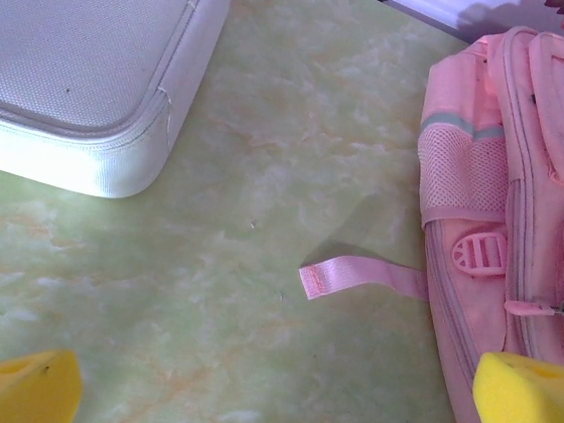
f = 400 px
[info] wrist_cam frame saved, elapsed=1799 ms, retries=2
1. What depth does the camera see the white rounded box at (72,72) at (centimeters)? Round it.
approx. 21 cm
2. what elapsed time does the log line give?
the log gives an elapsed time of 1799 ms.
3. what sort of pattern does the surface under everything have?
a marbled, stone-like pattern
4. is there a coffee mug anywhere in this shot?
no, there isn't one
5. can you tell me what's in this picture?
a pink backpack with a strap sticking out lies on the right and a pale, rounded-corner case sits at the top left, both on a greenish marbled surface, with yellow gripper tips at the bottom corners.
